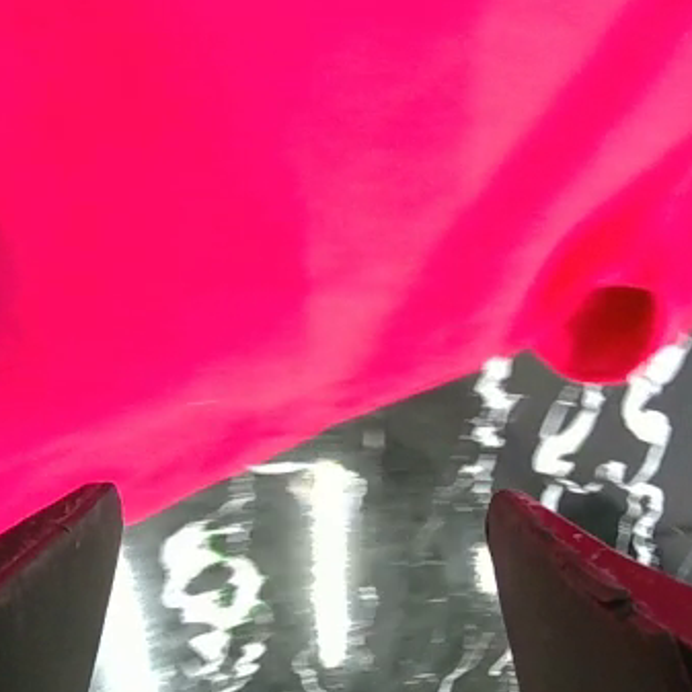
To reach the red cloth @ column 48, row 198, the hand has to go left.
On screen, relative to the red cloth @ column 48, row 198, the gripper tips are lower.
